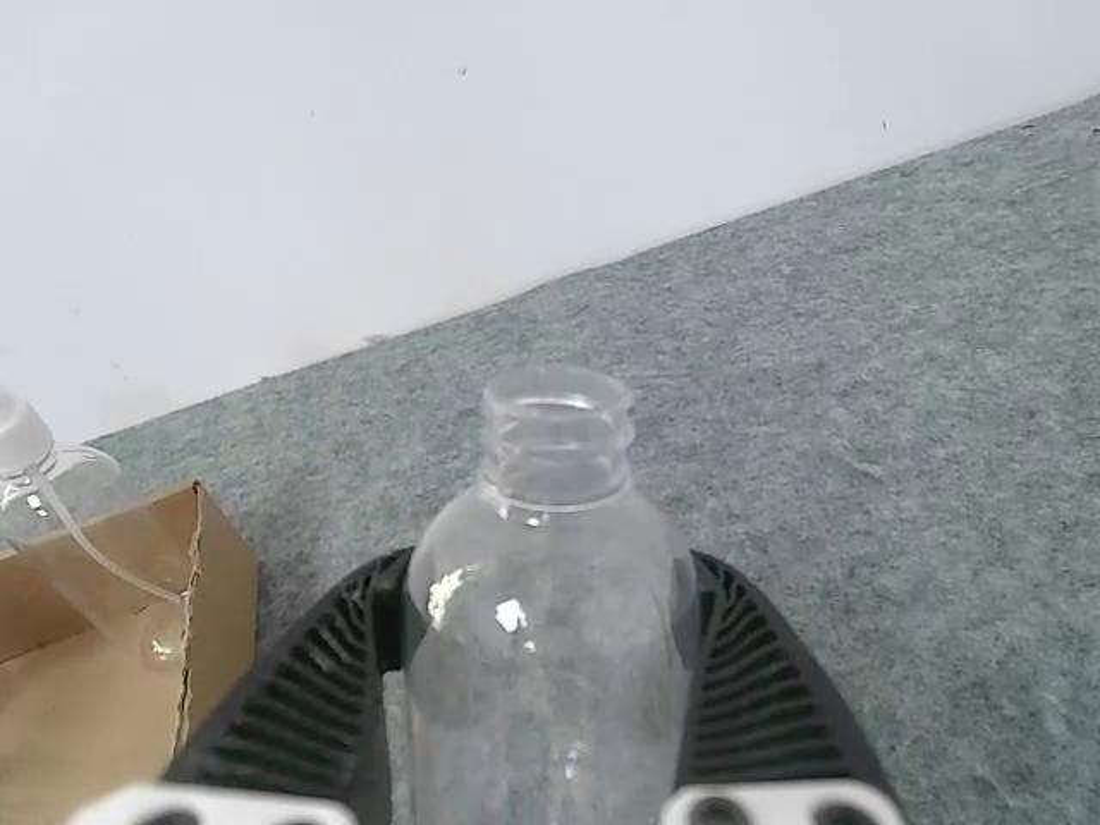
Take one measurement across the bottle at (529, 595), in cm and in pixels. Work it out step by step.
True span ≈ 4.4 cm
Edge pixels: (406, 595), (696, 595)
Apparent span = 696 - 406 = 290 px
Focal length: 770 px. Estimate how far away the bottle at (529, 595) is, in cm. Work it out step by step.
Distance from the camera = focal length · true span / apparent span = 770 · 4.4 / 290 = 11.7 cm
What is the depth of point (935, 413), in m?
0.318
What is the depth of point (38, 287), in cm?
40.6
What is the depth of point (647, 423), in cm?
35.4
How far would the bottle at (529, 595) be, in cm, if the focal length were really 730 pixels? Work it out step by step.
Distance from the camera = focal length · true span / apparent span = 730 · 4.4 / 290 = 11.1 cm
